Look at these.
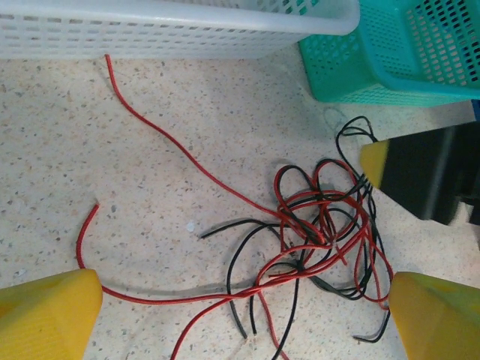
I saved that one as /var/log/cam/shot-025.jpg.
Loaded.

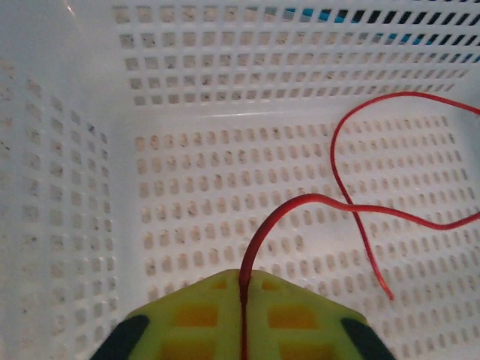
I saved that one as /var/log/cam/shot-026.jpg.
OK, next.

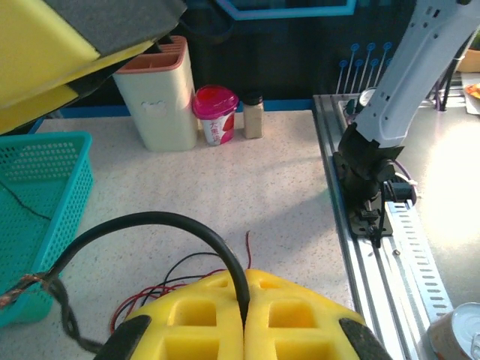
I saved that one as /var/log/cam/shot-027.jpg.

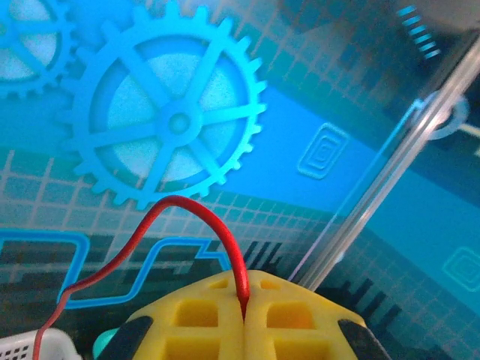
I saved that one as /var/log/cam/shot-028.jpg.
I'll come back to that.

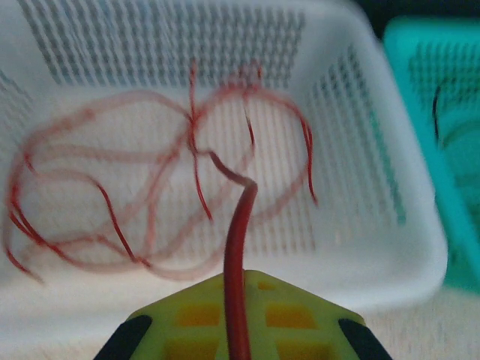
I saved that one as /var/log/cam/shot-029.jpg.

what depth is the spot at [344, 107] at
Looking through the camera, the spot at [344, 107] is about 25.8 centimetres away.
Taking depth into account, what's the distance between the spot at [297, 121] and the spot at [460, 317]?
The distance separating the spot at [297, 121] and the spot at [460, 317] is roughly 24.8 centimetres.
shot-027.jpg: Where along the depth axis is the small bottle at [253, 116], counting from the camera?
The z-distance from the camera to the small bottle at [253, 116] is 62.5 centimetres.
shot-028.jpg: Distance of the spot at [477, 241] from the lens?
Relative to the camera, the spot at [477, 241] sits at a depth of 62.7 centimetres.
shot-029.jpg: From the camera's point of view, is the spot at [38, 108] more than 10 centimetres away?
Yes.
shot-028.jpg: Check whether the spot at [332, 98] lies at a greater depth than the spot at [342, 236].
No.
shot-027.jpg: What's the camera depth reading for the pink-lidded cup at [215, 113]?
The z-distance from the camera to the pink-lidded cup at [215, 113] is 58.2 centimetres.
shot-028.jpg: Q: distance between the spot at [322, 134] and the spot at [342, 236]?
The Euclidean distance from the spot at [322, 134] to the spot at [342, 236] measures 37.1 centimetres.
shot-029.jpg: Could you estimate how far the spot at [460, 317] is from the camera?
The distance between the lens and the spot at [460, 317] is 27.6 centimetres.
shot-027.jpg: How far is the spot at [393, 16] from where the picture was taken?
The picture puts the spot at [393, 16] at a depth of 61.6 centimetres.
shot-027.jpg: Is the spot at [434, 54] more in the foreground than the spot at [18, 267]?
Yes.
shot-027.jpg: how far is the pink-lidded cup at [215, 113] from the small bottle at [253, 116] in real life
Taking depth into account, the small bottle at [253, 116] and the pink-lidded cup at [215, 113] are 8.9 centimetres apart.
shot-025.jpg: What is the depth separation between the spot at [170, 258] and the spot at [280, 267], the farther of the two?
Compared with the spot at [170, 258], the spot at [280, 267] is farther from the lens by 5.1 centimetres.
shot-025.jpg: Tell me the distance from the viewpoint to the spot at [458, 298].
The spot at [458, 298] has a depth from the camera of 7.2 centimetres.
